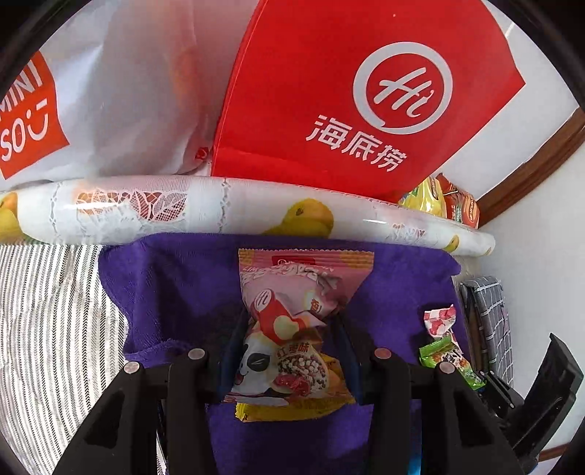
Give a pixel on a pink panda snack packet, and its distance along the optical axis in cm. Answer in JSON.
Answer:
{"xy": [293, 329], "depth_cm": 8.7}

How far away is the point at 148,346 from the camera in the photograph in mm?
93

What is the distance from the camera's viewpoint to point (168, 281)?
12.1 centimetres

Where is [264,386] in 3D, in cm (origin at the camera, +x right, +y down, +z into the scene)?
(-1.0, 5.5, 8.2)

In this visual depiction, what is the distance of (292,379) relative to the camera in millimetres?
83

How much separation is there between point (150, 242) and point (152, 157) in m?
0.067

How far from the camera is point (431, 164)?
188mm

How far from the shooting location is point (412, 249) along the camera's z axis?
22.3cm

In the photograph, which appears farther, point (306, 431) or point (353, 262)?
point (306, 431)

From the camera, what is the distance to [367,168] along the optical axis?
0.190 meters

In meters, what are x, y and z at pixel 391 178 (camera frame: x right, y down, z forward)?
(0.105, -0.077, 0.203)

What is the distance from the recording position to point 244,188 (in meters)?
0.135

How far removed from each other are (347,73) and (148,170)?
153mm

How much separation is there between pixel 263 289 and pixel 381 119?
150 mm

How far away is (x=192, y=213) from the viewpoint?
123 mm

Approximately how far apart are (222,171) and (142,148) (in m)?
0.073

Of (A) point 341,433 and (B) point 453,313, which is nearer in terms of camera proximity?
(A) point 341,433

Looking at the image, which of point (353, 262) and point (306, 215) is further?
point (306, 215)

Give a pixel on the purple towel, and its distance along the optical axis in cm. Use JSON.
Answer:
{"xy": [176, 292], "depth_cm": 12.6}
